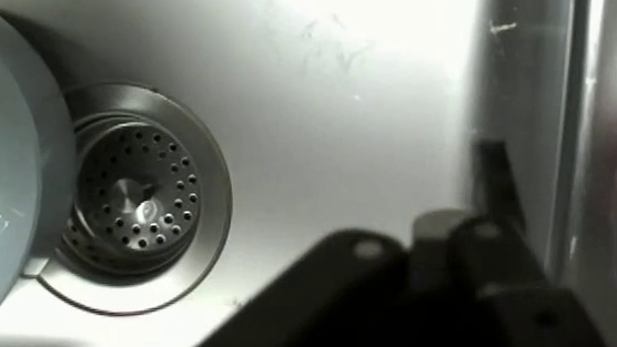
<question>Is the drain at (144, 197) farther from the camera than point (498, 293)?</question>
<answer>yes</answer>
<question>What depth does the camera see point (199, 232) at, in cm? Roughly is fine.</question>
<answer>roughly 43cm</answer>
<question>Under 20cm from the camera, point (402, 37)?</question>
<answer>no</answer>
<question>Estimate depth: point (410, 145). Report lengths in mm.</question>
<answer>roughly 395mm</answer>
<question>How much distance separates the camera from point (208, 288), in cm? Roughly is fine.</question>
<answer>roughly 43cm</answer>
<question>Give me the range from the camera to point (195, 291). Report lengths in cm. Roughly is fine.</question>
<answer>roughly 43cm</answer>
